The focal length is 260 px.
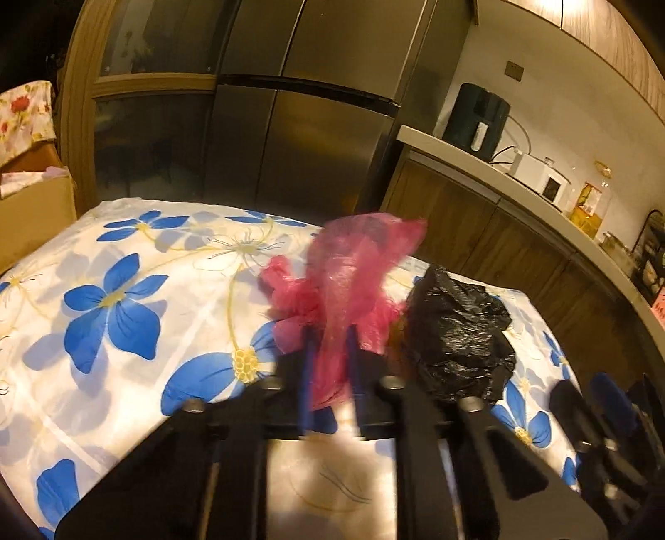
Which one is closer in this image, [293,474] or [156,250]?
[293,474]

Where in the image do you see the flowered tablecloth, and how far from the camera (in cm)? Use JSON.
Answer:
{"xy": [125, 299], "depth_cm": 13.6}

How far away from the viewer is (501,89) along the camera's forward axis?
2.489 ft

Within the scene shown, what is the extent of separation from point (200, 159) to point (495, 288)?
3.820ft

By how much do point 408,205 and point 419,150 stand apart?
17.2 cm

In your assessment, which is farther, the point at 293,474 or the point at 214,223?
the point at 214,223

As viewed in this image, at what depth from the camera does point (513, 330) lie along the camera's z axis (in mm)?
275

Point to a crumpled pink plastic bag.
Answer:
(353, 283)

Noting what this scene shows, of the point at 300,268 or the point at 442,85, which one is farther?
the point at 442,85

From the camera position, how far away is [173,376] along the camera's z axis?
113mm

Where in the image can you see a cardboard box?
(33, 212)

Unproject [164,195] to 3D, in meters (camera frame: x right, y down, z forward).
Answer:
(-0.740, -0.338, 0.931)

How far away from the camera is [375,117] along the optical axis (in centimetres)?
54.6

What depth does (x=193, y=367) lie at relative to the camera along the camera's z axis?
0.400ft

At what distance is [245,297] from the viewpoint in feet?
0.59

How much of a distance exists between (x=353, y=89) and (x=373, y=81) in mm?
59

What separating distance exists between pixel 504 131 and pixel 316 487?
132.8 cm

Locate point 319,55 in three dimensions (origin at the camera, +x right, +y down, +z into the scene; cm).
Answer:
(-3.0, -59.2, 51.4)

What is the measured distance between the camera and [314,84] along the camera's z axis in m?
0.57

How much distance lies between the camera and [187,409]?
0.06 meters

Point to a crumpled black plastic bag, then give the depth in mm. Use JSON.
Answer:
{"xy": [457, 332], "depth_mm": 133}
